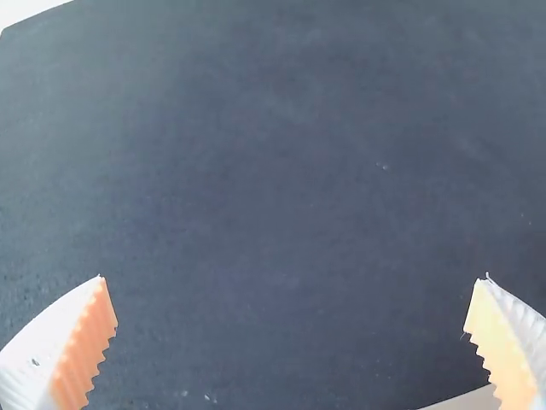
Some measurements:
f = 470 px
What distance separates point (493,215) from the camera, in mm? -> 386
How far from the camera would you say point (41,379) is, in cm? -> 8.1
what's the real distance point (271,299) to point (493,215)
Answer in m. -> 0.207
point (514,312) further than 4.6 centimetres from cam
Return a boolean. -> true
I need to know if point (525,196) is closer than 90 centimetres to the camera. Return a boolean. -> true
